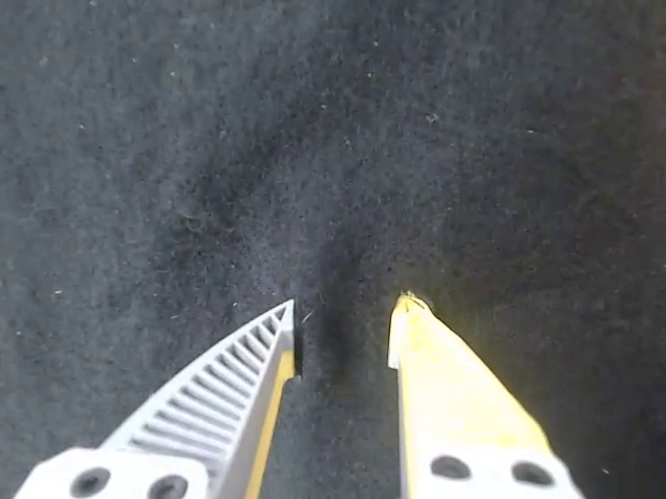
i need the depth for the spot at pixel (509, 379)
A rough figure will do. Spell it out.
Answer: Thirteen centimetres
Find the distance between the spot at pixel (226, 166) and the spot at pixel (55, 231). A rough figure will do. Spell it out.
Answer: Six centimetres
How much distance separates the camera from the spot at pixel (447, 229)? A rough figure will do. Spell it out.
Answer: Thirteen centimetres
Depth of the spot at pixel (640, 266) from the viewer? A rough figure will do. Spell it out.
Answer: Twelve centimetres
Tell me the distance from the viewpoint to the spot at pixel (251, 460). A rough figure will do. Spell it out.
Answer: Nine centimetres
